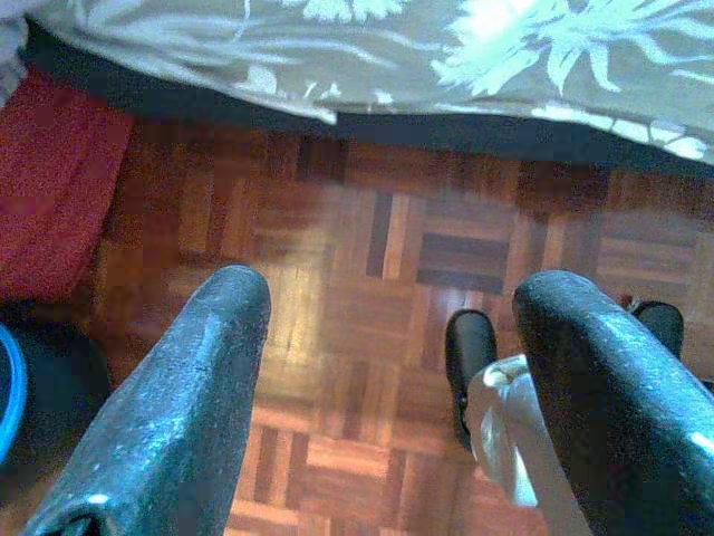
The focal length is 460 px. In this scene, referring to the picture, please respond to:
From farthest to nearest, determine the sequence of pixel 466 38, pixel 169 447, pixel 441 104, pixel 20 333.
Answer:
1. pixel 20 333
2. pixel 441 104
3. pixel 466 38
4. pixel 169 447

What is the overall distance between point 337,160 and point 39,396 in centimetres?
52.2

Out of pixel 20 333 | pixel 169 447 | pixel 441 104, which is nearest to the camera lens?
pixel 169 447

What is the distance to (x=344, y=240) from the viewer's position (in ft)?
2.310

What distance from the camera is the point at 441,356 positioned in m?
0.694

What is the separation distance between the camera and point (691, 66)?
0.303 m

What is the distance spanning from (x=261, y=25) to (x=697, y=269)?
0.685m

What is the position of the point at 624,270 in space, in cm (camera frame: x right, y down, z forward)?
(39.5, 0.8, 67.0)

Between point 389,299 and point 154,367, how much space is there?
0.644m

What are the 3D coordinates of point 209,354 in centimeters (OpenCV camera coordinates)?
(-2.2, 1.3, 6.5)

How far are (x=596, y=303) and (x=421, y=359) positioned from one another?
63.5 cm

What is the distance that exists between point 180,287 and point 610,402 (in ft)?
2.459

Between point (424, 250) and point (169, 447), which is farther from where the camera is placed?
point (424, 250)

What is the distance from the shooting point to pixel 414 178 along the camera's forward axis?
68.9 centimetres

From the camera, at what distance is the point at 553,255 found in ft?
2.225

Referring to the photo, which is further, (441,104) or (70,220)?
(70,220)

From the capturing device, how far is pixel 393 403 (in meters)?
0.705

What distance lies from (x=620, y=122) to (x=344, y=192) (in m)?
0.403

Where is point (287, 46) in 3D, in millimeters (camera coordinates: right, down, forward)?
(-58, -171, 349)

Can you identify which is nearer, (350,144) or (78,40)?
(78,40)

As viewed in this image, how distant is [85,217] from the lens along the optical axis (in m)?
0.670

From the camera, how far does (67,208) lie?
0.631m

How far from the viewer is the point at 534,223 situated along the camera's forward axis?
67.9 centimetres
